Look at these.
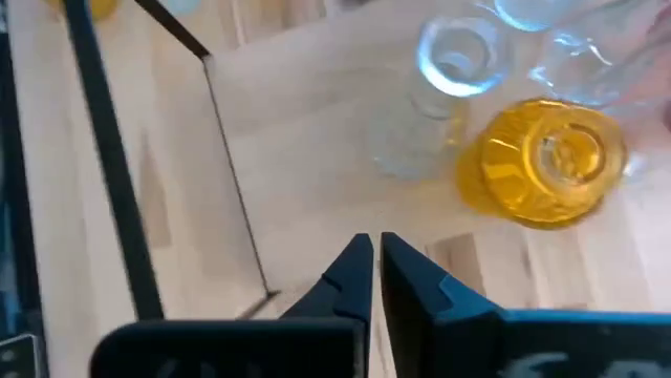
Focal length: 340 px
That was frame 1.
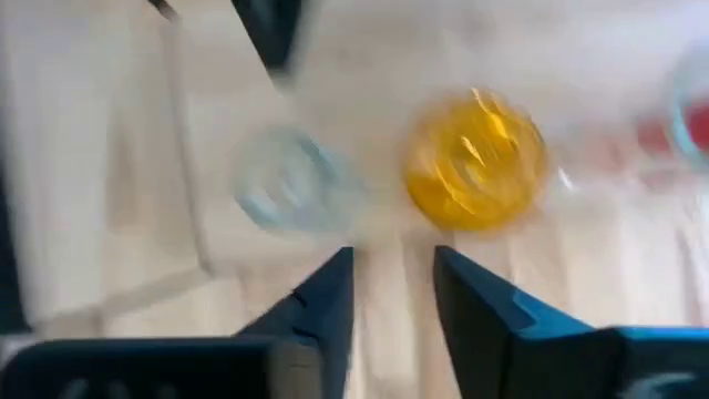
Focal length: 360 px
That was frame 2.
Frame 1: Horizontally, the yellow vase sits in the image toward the right.
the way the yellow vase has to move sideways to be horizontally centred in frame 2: left.
